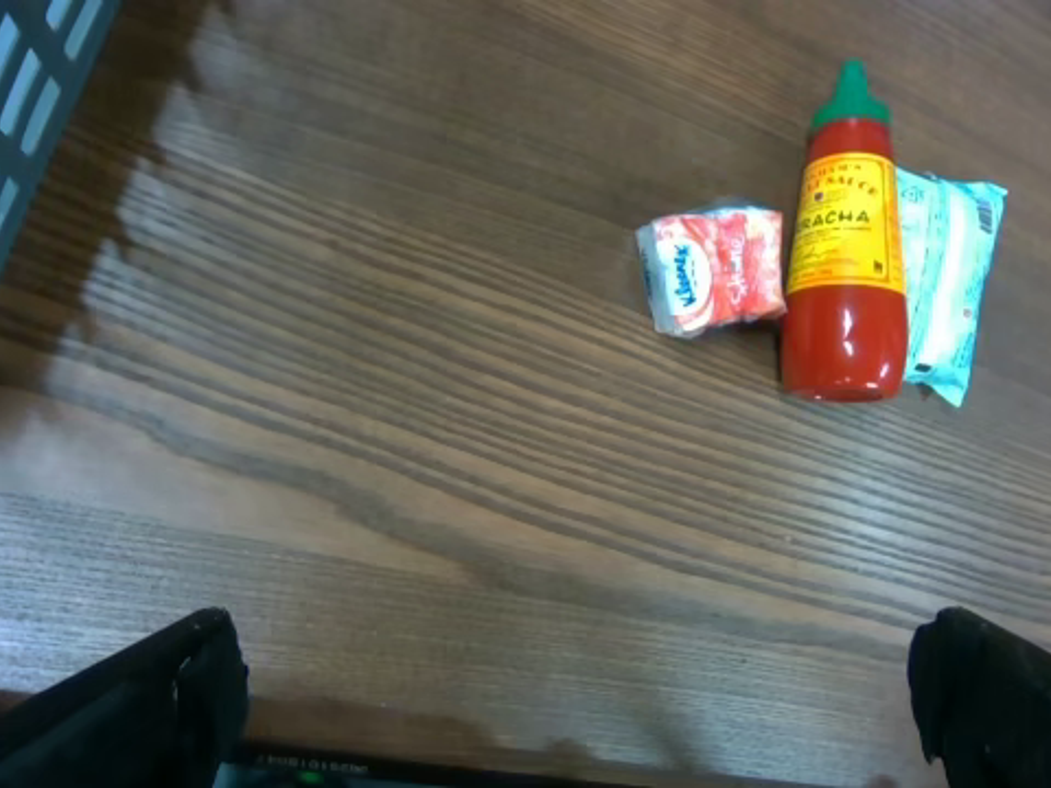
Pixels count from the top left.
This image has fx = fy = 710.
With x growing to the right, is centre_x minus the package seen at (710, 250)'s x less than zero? yes
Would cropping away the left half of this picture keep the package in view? yes
